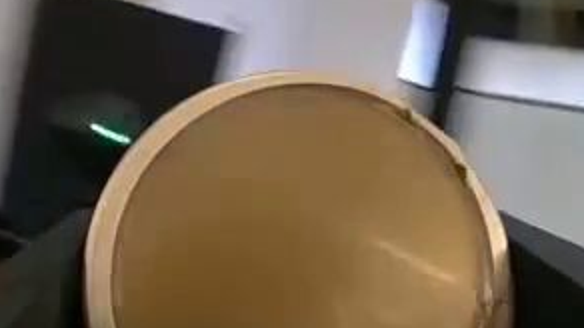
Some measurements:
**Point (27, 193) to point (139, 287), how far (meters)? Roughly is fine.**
2.34 meters

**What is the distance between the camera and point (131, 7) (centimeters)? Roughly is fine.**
248 centimeters

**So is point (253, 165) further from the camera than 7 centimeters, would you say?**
Yes

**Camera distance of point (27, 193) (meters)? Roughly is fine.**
2.24 meters

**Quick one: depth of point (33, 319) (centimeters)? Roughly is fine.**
7 centimeters

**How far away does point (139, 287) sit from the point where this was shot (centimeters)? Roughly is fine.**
9 centimeters

